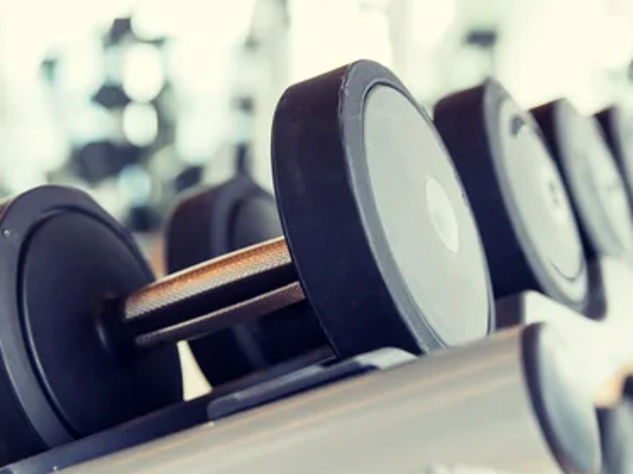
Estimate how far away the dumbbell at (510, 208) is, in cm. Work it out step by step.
Edges: (489, 79), (568, 306)
Physical size ≈ 16.7 cm
Size in pixels = √((568 - 489)² + (306 - 79)²) = 240 px
Focal length ≈ 1030 px
Distance = focal length × physical size / size in pixels = 1030 × 16.7 / 240 = 71.7 cm
